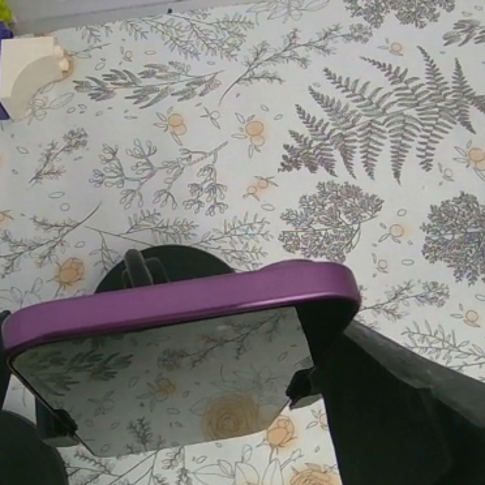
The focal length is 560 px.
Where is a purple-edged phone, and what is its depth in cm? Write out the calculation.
Pixel: (167, 360)
Endpoints: (30, 388), (337, 335)
Span in pixels = √((337 - 30)² + (388 - 335)²) = 312 px
True span ≈ 7.3 cm
Depth = focal length · true span / span in pixels = 560 · 7.3 / 312 = 13.1 cm
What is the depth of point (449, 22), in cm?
41.9
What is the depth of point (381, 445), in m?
0.103
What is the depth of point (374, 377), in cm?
10.6
